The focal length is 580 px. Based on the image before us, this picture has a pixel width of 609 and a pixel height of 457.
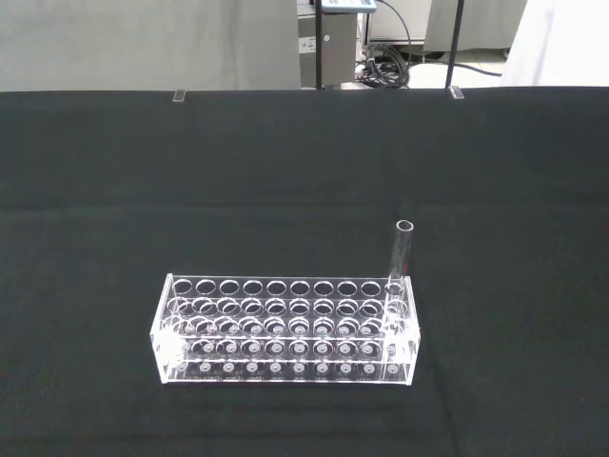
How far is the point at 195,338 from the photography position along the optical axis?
0.58m

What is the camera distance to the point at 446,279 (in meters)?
0.70

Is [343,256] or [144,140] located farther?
[144,140]

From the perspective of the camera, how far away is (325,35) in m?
2.08

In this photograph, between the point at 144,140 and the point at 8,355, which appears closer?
the point at 8,355

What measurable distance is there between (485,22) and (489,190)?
1936mm

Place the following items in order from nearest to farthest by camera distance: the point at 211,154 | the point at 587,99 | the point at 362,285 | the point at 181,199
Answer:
the point at 362,285 → the point at 181,199 → the point at 211,154 → the point at 587,99

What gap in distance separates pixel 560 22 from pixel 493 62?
1.11 meters

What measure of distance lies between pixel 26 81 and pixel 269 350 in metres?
1.18

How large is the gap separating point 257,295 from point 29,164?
18.45 inches

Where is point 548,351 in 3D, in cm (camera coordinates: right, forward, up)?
(25.7, 62.5, -13.0)

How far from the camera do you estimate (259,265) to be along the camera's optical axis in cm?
71.4

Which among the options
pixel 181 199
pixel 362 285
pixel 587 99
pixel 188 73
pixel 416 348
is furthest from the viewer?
pixel 188 73

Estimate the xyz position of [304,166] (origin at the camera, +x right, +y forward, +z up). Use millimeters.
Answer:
(-3, 878, 96)

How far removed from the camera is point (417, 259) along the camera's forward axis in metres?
0.73

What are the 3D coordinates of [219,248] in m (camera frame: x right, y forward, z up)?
(-0.111, 0.735, -0.025)

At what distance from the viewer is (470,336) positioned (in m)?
0.64

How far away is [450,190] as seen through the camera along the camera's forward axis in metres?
0.84

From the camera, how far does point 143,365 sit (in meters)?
0.60

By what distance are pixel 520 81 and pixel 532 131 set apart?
91.3 cm

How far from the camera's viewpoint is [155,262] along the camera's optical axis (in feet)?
2.34

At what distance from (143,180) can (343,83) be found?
156.6 centimetres

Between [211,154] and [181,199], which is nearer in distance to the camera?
[181,199]
